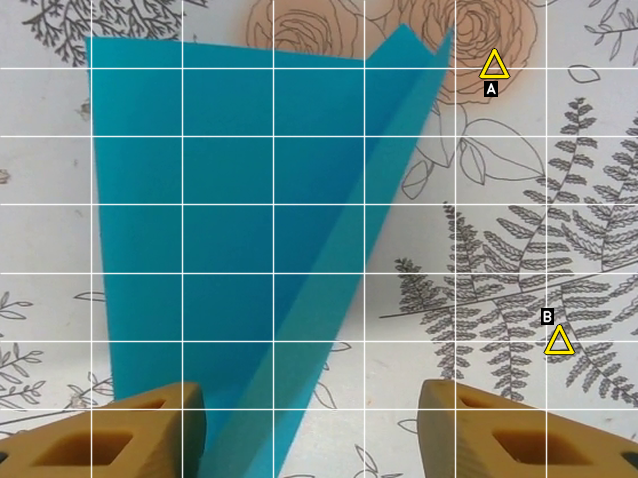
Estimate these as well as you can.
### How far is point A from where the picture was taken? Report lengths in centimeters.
Close to 11.6 cm.

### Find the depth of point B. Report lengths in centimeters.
About 13.1 cm.

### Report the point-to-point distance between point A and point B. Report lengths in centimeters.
About 7.9 cm apart.

